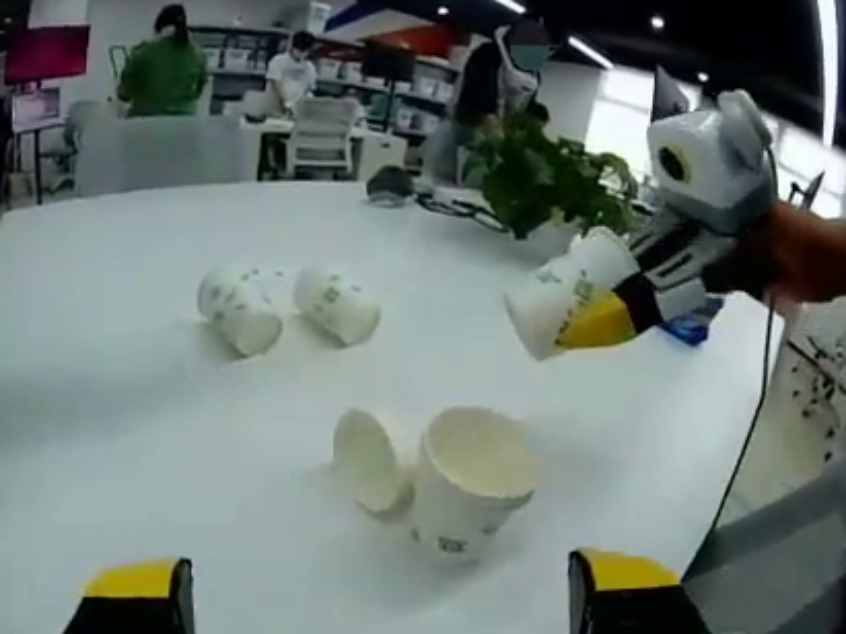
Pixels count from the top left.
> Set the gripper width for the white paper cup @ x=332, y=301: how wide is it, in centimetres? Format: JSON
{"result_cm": 5.8}
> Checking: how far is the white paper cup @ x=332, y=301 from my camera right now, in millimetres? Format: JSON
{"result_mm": 462}
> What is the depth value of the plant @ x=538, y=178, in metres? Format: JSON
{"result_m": 0.726}
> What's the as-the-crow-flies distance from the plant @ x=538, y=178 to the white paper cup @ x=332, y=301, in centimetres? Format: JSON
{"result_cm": 51.7}
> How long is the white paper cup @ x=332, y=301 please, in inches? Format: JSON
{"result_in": 4.1}
